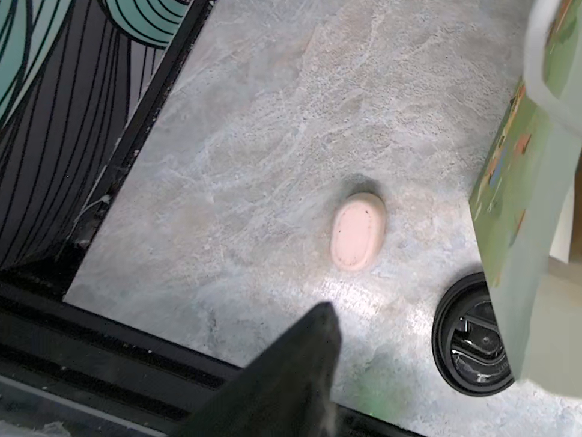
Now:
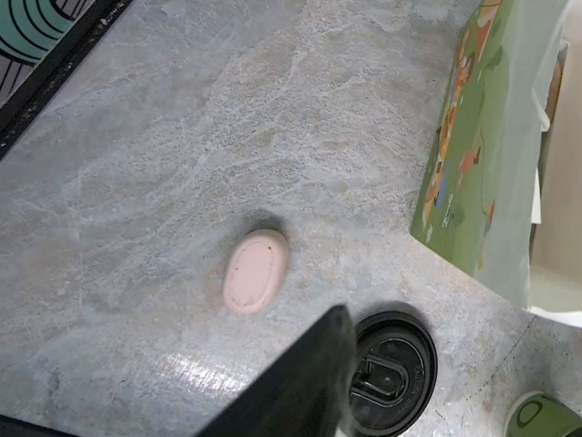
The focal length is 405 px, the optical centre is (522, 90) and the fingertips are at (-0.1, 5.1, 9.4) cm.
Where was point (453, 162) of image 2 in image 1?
[510, 142]
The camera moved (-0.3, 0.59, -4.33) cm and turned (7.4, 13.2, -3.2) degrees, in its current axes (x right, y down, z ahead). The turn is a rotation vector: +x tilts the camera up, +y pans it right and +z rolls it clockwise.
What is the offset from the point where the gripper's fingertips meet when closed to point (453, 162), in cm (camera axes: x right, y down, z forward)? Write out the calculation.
In image 1: (510, 142)
Lens distortion: small, but non-square pixels can throw off triangulation
Depth: about 29.0 cm
Right of the camera: about -4.9 cm
Down from the camera: about 4.8 cm
From the fingertips = (right, down, depth) - fingertips = (-4.9, 4.8, 29.0) - (-0.1, 5.1, 9.4) = (-4.8, -0.3, 19.6) cm
Between the fingers? no
